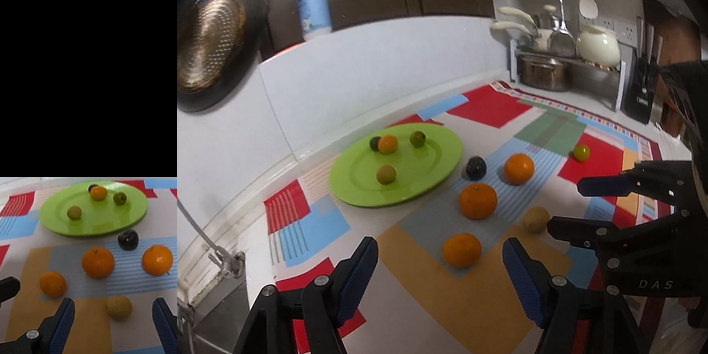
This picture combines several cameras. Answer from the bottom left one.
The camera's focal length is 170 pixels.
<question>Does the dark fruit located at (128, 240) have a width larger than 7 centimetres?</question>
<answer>No.</answer>
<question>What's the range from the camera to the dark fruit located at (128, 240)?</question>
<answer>About 23.7 centimetres.</answer>
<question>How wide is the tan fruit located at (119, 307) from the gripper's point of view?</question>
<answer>About 2.7 centimetres.</answer>
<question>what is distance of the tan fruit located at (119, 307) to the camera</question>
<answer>About 16.5 centimetres.</answer>
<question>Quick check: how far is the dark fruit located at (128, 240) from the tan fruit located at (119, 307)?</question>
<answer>About 10.4 centimetres.</answer>
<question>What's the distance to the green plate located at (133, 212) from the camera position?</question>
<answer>About 30.5 centimetres.</answer>
